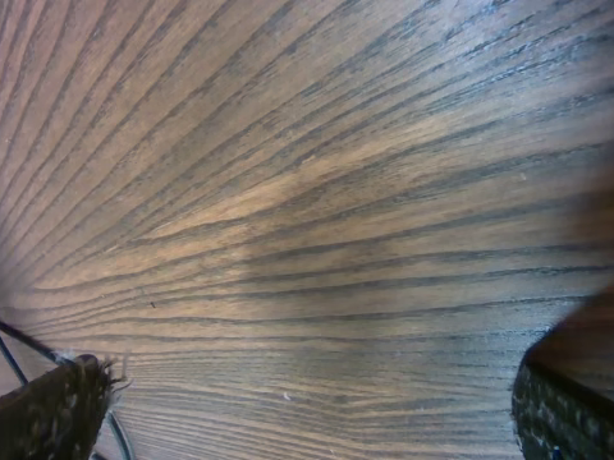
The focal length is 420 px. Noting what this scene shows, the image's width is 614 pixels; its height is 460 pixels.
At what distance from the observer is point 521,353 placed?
93 millimetres

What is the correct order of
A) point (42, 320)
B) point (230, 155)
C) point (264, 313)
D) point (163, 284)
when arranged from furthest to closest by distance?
point (42, 320), point (163, 284), point (264, 313), point (230, 155)

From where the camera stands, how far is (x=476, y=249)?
89mm

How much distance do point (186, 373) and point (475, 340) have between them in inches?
5.27

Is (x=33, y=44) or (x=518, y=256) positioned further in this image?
(x=33, y=44)

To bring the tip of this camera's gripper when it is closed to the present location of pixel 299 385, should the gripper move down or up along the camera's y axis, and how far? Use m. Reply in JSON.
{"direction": "down", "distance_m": 0.019}

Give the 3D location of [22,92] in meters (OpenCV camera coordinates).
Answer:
(-0.112, -0.054, 0.165)

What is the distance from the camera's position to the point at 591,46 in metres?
0.065

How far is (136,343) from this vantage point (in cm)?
20.1

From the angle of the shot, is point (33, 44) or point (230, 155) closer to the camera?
point (230, 155)

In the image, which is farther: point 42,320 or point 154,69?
point 42,320

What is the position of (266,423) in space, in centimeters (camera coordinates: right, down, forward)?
(-1.6, 7.8, 16.6)

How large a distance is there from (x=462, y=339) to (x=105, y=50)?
13.3 cm

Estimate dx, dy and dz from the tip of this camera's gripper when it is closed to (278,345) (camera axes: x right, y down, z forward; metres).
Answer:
(-0.012, 0.005, 0.047)

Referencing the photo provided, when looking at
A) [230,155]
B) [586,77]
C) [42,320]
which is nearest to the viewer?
[586,77]

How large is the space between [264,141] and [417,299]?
57mm

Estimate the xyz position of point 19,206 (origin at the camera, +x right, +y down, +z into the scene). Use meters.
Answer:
(-0.145, -0.012, 0.211)

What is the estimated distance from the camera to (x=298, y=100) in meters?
0.099

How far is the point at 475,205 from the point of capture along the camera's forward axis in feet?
0.281

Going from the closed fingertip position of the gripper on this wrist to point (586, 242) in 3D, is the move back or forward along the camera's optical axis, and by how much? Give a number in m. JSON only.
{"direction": "back", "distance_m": 0.018}

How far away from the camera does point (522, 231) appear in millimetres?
83

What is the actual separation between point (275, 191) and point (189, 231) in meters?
0.044

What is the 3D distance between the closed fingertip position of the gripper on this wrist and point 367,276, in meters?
0.030

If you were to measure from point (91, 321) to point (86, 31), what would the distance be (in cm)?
15.0

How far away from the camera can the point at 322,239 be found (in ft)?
0.367

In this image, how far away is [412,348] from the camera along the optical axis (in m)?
0.110

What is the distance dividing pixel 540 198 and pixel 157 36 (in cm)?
10.5
